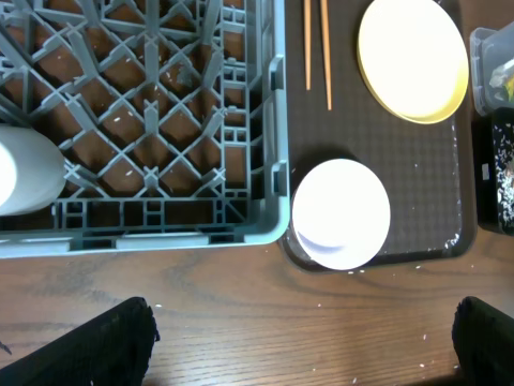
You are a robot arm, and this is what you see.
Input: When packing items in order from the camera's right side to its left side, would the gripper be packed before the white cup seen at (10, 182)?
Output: yes
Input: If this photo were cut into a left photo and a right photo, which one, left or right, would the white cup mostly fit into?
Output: left
